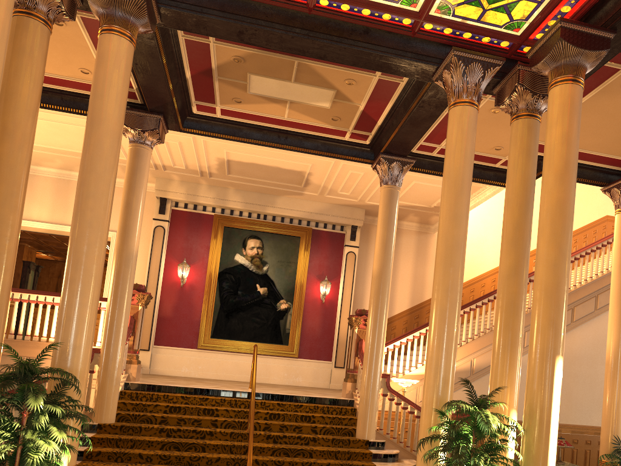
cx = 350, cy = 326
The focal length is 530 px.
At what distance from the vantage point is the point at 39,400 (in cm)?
427

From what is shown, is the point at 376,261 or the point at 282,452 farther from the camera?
the point at 376,261

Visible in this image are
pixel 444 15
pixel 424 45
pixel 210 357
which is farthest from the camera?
pixel 210 357

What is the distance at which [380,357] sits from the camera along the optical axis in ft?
30.0

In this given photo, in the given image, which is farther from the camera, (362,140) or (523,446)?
(362,140)

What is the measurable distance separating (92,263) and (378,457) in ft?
17.6

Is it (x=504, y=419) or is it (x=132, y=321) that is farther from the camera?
(x=132, y=321)

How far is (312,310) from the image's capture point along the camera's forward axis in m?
13.9

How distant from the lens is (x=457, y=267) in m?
6.09

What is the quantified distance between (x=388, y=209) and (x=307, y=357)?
562 cm

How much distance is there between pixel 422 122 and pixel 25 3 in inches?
200

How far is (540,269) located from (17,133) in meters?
5.47

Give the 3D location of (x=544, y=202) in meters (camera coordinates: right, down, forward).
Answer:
(2.02, -1.31, 5.58)

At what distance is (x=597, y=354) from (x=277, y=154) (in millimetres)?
8139

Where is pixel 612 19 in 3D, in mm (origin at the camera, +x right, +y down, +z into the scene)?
(2652, -3175, 5452)

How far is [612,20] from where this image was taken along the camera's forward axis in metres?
5.46

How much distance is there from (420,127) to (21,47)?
522cm

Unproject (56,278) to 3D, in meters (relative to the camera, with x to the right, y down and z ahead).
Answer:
(-9.99, -1.63, 17.79)

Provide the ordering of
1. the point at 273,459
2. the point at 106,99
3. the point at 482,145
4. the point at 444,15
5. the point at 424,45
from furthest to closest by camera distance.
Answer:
the point at 482,145, the point at 273,459, the point at 424,45, the point at 444,15, the point at 106,99

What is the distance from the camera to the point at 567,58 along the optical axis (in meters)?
5.57

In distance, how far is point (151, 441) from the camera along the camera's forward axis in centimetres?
797

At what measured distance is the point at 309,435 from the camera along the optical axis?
8.83 m

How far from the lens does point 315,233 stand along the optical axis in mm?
14026
